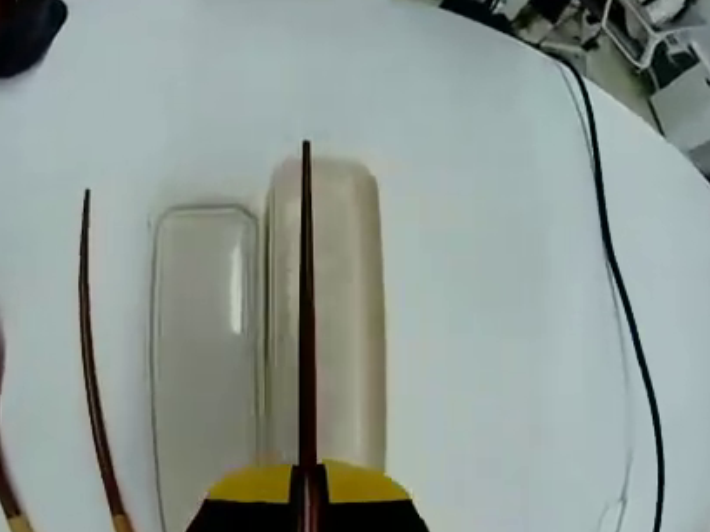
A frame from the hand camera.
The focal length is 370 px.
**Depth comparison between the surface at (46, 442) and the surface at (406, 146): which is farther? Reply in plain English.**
Of the surface at (46, 442) and the surface at (406, 146), the camera is farther from the surface at (406, 146).

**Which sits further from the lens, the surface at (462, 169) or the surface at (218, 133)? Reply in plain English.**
Comparing how far the surface at (218, 133) and the surface at (462, 169) are from the camera, the farther is the surface at (462, 169).

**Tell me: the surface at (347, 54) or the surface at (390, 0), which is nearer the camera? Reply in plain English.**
Of the surface at (347, 54) and the surface at (390, 0), the lower depth value goes to the surface at (347, 54).

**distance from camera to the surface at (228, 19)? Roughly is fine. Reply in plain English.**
Looking through the camera, the surface at (228, 19) is about 22 centimetres away.

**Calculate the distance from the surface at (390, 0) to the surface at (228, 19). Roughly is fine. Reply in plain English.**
As the crow flies, the surface at (390, 0) to the surface at (228, 19) is 15 centimetres.

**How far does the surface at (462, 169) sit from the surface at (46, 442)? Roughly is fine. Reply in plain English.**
The distance from the surface at (46, 442) to the surface at (462, 169) is 30 centimetres.

